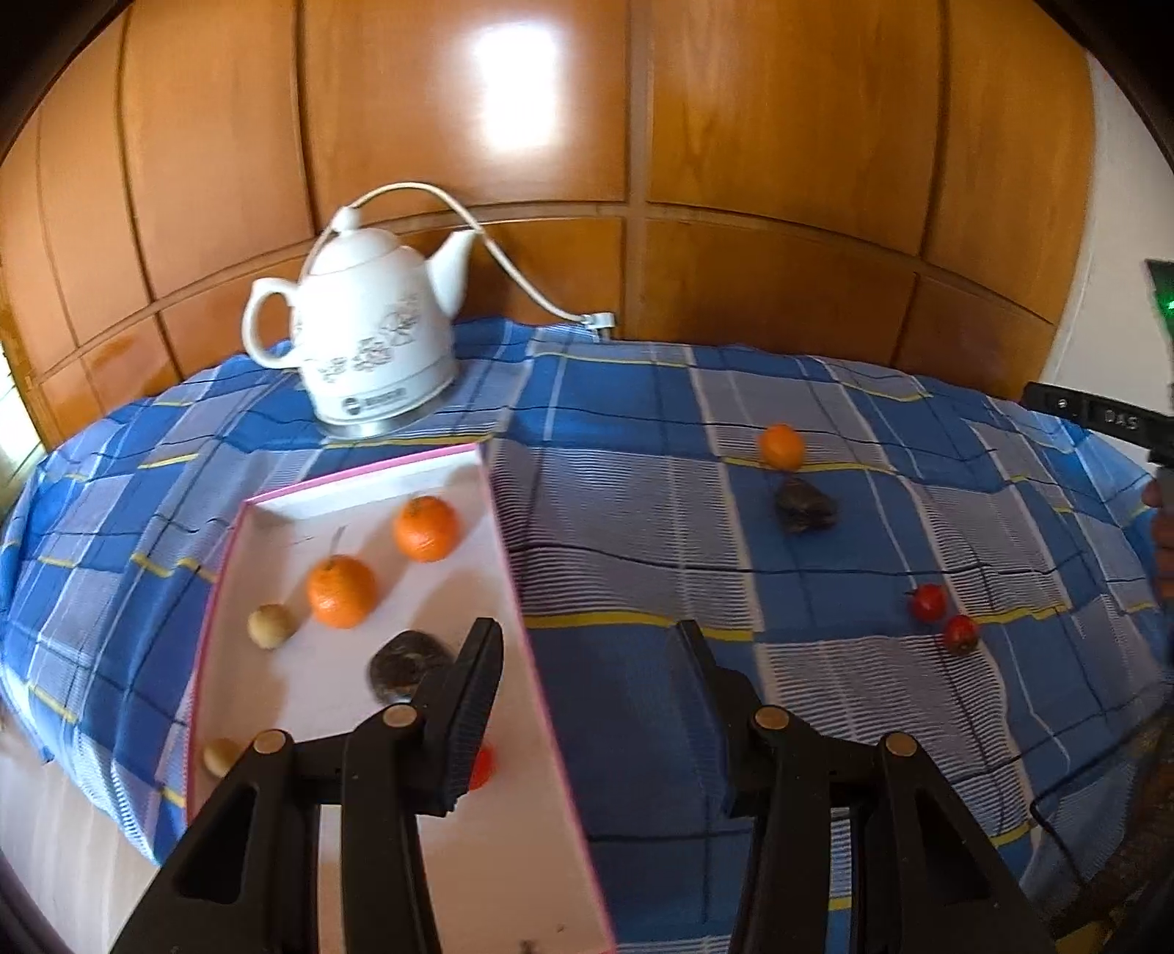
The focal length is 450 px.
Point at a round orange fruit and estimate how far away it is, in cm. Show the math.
Position in the image: (425, 531)
Edges: (403, 506), (450, 553)
Size in pixels = √((450 − 403)² + (553 − 506)²) = 66 px
Real size ≈ 3.9 cm
Depth = focal length × real size / size in pixels = 450 × 3.9 / 66 = 26.6 cm
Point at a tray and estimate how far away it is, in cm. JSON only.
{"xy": [511, 879], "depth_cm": 13.8}
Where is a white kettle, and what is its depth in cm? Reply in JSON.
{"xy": [373, 310], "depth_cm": 30.3}
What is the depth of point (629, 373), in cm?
43.1
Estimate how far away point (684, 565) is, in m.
0.265
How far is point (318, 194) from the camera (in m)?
0.372
